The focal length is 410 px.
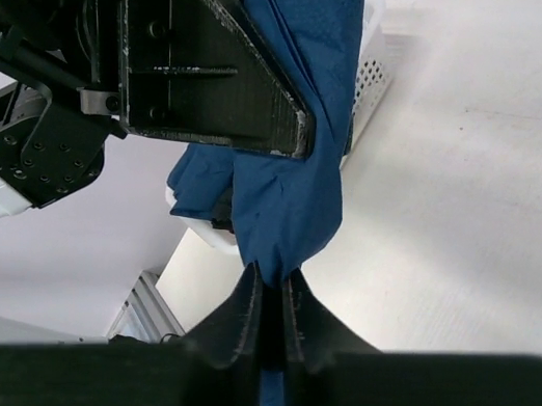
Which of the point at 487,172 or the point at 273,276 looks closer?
the point at 273,276

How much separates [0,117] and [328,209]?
235mm

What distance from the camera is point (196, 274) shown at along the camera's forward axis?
681 mm

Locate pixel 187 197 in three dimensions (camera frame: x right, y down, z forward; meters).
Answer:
(-0.108, -0.006, 0.529)

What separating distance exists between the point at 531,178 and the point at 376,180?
0.547 ft

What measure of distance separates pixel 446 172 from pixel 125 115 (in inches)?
14.14

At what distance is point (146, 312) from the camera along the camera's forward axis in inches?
28.89

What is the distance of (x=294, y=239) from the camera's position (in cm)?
11.9

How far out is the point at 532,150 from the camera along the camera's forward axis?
0.372m

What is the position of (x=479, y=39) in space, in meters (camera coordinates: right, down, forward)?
(0.239, -0.187, 0.469)

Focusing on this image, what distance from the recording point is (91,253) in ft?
2.451

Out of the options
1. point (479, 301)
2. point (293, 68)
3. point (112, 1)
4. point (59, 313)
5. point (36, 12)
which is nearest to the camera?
point (293, 68)

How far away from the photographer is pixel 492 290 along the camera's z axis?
0.345m

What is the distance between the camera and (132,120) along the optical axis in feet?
0.521

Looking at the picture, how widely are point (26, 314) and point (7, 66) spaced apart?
25.66 inches

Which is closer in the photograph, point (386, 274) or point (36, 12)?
point (36, 12)

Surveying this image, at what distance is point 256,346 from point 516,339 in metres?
0.324

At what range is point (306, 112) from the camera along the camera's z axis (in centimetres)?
11.5

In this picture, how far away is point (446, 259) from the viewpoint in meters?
0.386

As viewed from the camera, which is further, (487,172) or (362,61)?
(362,61)

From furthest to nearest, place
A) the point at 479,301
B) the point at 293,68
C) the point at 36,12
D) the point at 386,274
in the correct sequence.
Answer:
the point at 386,274 → the point at 479,301 → the point at 36,12 → the point at 293,68

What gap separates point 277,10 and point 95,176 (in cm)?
19.1

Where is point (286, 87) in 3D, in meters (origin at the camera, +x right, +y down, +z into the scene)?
(0.004, -0.033, 0.117)
